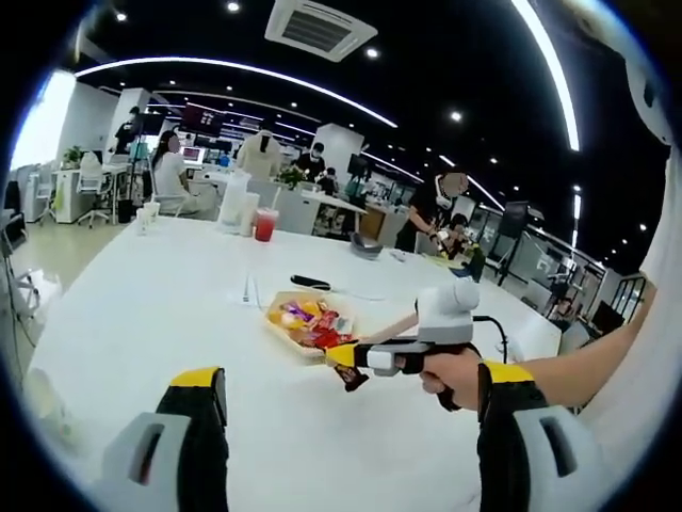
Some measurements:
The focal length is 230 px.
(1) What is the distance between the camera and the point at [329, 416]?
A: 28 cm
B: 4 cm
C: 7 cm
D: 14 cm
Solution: A
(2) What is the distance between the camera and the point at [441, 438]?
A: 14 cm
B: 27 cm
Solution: B
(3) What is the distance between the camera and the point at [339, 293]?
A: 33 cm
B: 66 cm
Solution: B
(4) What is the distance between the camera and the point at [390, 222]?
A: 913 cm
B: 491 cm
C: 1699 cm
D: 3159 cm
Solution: B
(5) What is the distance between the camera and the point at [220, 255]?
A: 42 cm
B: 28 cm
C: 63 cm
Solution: C
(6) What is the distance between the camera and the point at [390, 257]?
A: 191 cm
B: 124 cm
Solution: B
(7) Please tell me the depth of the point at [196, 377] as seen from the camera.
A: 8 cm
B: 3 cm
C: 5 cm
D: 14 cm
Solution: A
